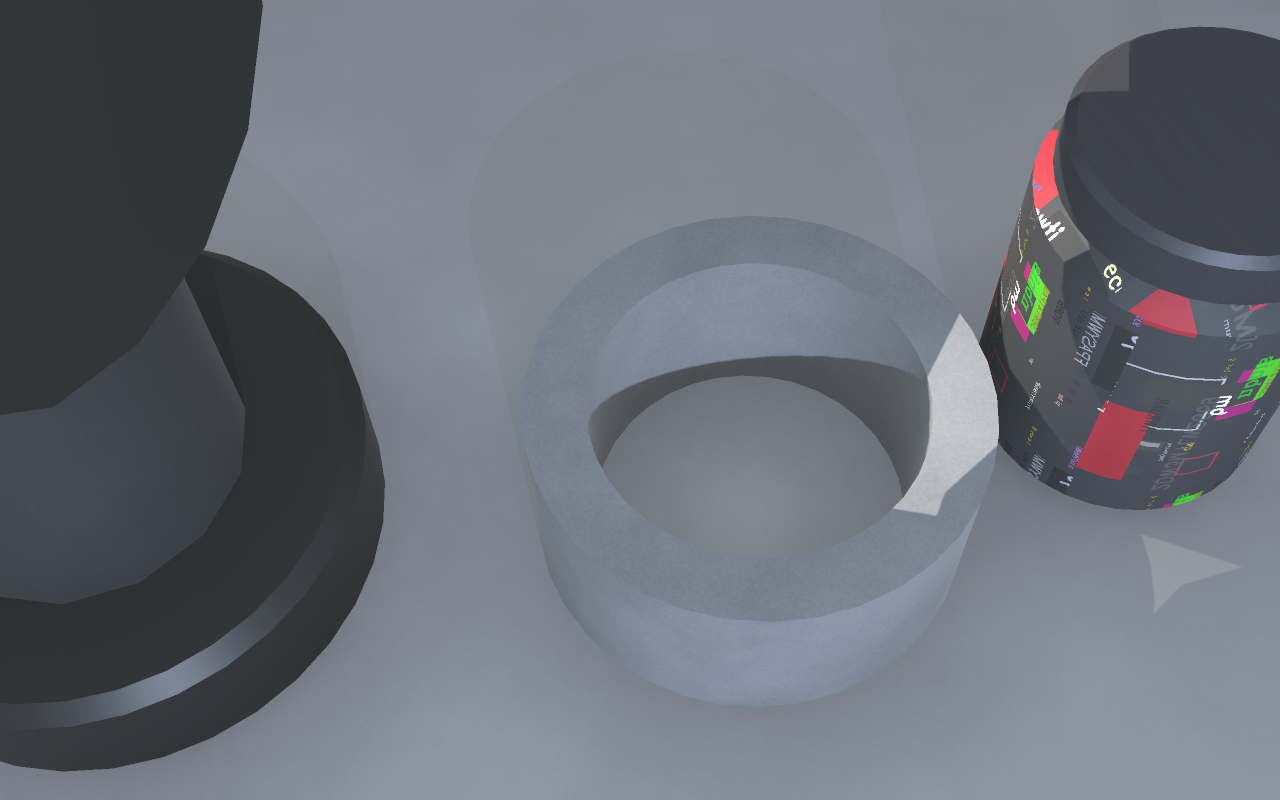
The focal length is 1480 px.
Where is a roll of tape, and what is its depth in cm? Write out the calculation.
Location: (781, 329)
Opposite edges: (661, 686), (830, 227)
Size in the image = √((830 − 661)² + (686 − 227)²) = 489 px
True size ≈ 11.4 cm
Depth = focal length × true size / size in the image = 1480 × 11.4 / 489 = 34.5 cm
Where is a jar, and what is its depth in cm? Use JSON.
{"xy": [1147, 275], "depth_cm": 29.2}
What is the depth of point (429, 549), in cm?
36.1
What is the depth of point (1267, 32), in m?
0.45
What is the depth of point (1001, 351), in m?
0.35
